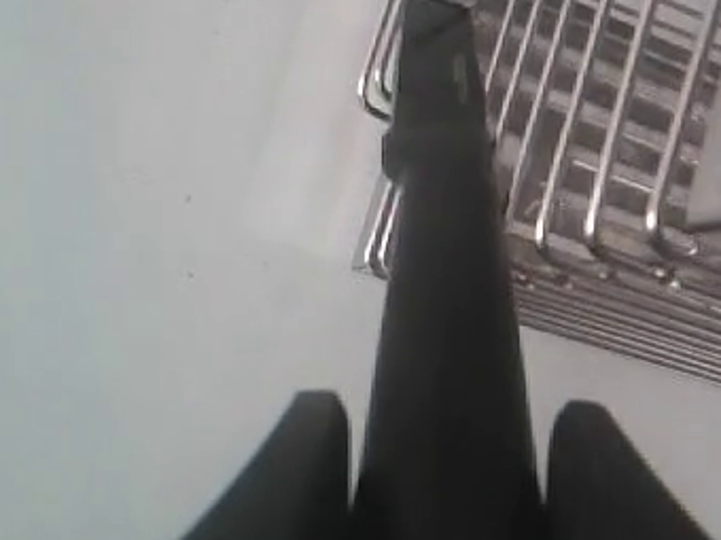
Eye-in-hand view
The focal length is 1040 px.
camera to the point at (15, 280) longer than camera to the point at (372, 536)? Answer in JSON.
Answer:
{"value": true}
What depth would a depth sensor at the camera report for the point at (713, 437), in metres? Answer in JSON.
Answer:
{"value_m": 0.330}
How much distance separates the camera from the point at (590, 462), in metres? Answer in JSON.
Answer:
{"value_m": 0.098}
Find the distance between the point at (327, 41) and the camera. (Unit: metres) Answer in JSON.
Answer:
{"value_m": 0.305}
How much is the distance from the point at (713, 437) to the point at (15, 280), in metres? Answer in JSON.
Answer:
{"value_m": 0.214}
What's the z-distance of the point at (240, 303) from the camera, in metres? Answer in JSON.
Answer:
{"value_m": 0.293}
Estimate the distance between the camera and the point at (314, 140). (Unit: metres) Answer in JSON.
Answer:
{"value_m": 0.302}
